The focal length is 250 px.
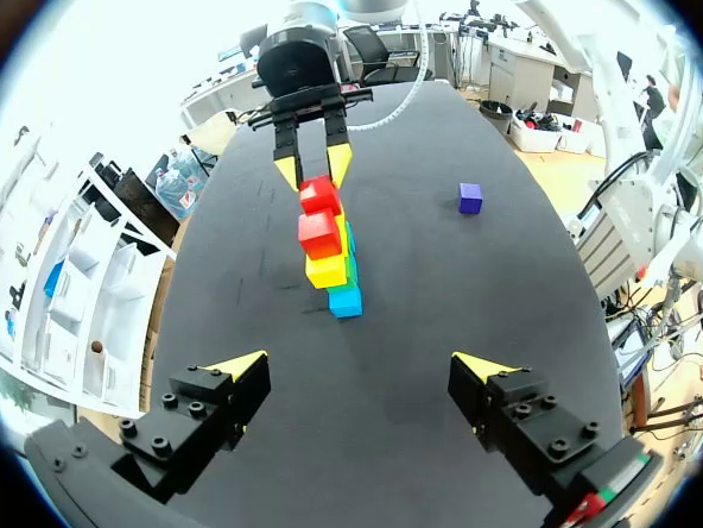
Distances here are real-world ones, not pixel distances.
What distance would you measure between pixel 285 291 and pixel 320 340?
8.3cm

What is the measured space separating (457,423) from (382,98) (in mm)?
720

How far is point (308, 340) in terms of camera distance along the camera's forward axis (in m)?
0.279

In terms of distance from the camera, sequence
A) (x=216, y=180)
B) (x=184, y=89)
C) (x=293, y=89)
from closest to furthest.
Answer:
1. (x=293, y=89)
2. (x=216, y=180)
3. (x=184, y=89)

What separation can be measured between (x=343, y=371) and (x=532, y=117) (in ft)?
7.040

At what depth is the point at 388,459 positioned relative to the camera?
0.193 meters

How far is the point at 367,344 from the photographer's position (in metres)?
0.264

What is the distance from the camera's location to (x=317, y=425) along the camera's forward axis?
0.741ft

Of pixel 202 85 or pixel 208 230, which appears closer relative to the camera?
pixel 208 230

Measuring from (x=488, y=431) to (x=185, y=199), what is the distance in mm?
2290

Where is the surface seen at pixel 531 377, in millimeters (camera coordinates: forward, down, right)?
(64, 40, 63)

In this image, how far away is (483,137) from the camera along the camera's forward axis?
16.18 inches

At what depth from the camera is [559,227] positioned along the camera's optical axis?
0.278 m

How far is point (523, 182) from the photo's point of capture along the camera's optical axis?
333 mm

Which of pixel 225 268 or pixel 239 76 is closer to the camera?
pixel 225 268

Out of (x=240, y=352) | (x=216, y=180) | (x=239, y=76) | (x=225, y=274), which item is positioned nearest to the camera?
(x=240, y=352)

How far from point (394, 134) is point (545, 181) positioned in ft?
4.945

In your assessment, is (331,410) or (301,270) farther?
(301,270)

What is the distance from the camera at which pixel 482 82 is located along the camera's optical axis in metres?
1.937

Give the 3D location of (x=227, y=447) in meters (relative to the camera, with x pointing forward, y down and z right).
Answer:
(0.059, 0.061, -0.042)

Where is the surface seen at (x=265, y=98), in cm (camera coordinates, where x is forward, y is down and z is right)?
(258.4, -214.2, -112.9)

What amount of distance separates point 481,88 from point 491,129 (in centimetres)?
254.1

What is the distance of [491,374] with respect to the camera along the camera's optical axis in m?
0.075
